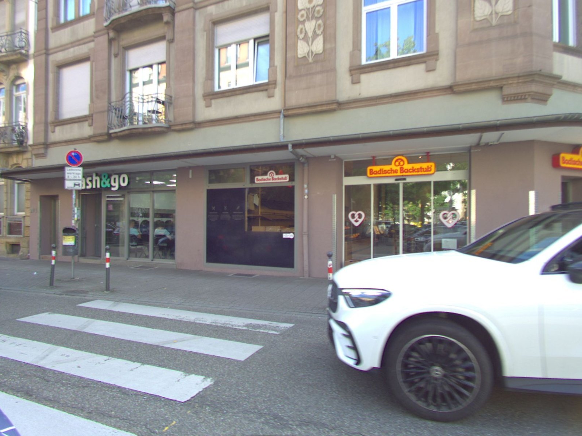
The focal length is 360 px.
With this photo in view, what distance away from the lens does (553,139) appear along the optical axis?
7.47 m

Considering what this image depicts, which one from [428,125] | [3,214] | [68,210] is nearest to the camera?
[428,125]

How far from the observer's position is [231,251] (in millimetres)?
9915

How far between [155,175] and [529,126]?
1029cm

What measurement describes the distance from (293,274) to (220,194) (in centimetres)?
298

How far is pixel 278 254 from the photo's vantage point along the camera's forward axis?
30.6 ft

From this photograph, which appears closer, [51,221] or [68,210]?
[68,210]

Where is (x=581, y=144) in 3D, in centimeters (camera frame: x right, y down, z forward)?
(584, -144, 776)

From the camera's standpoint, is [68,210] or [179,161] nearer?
[179,161]

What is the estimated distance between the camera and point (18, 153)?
13.8m

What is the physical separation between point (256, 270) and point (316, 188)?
2624 mm

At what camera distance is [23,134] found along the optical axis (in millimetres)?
13659

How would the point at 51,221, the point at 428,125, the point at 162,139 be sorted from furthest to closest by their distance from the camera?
the point at 51,221 → the point at 162,139 → the point at 428,125

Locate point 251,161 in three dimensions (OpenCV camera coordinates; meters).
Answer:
(-1.07, -1.46, 9.68)

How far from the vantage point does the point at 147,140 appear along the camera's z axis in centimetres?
1122

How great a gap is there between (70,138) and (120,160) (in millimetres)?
4430

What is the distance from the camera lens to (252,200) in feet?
32.9

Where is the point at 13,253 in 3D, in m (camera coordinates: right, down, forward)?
(-11.28, 1.39, 13.99)

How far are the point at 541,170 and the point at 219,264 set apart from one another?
7674 mm

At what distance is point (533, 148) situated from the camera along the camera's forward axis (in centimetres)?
739

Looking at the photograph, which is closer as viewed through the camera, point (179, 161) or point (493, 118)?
point (493, 118)

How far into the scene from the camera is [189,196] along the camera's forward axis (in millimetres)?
10395

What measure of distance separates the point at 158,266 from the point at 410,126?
313 inches
